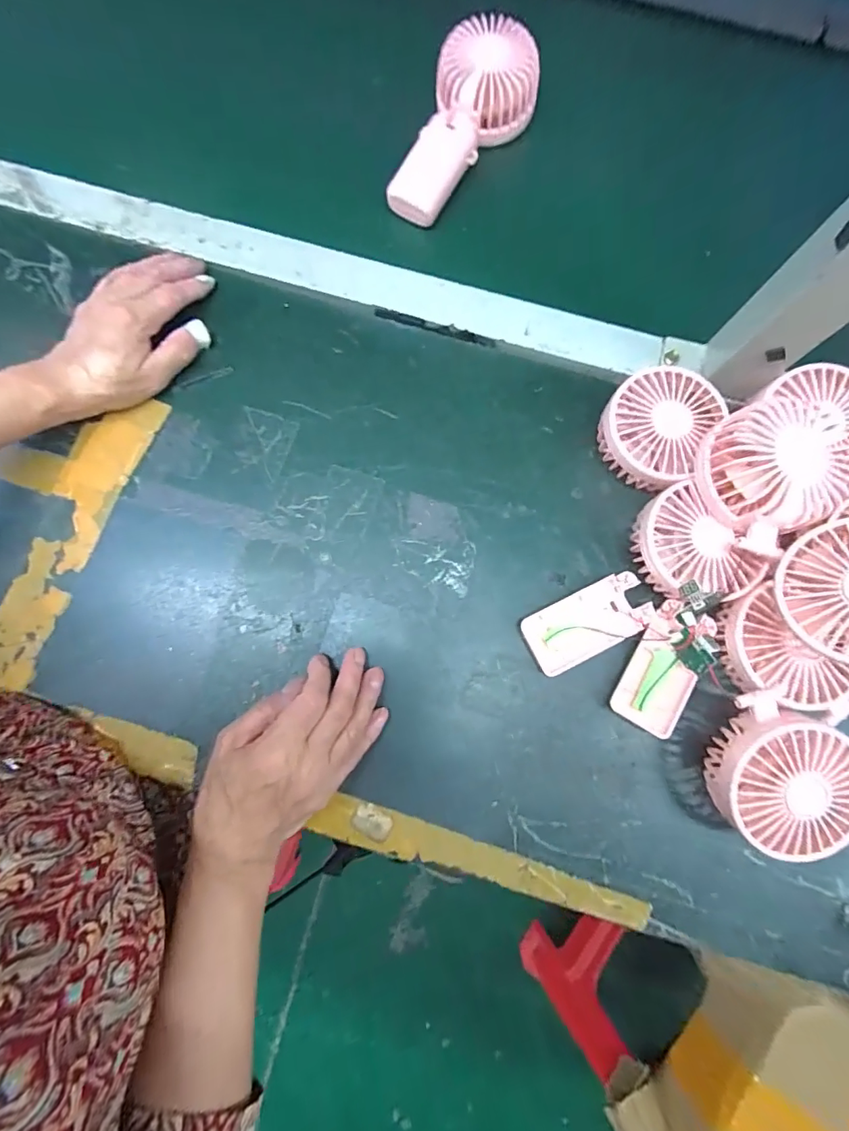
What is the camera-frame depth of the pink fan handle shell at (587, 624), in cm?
35.0
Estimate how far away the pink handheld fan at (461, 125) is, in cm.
40.3
